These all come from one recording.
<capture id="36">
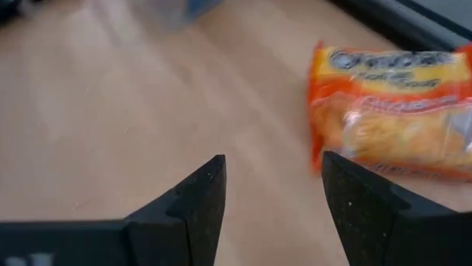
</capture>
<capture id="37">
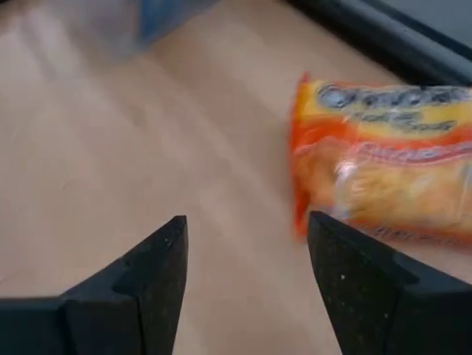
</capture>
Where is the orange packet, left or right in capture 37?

right

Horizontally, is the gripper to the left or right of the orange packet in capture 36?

left

